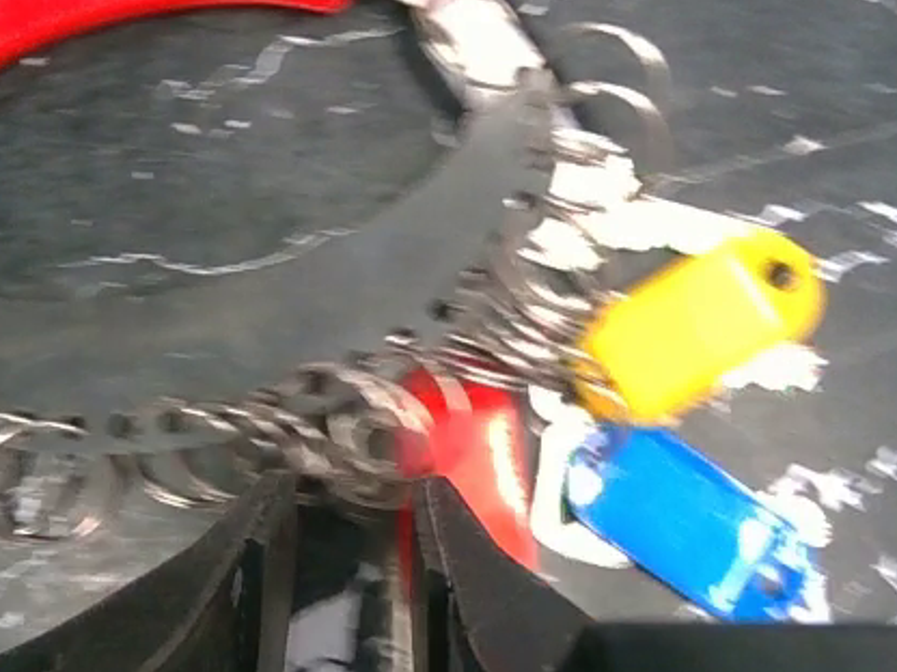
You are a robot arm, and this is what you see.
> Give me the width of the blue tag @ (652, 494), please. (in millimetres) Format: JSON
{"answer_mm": 22}
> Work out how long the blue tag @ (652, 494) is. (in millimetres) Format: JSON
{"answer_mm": 47}
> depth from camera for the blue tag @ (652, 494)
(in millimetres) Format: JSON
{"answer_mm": 160}
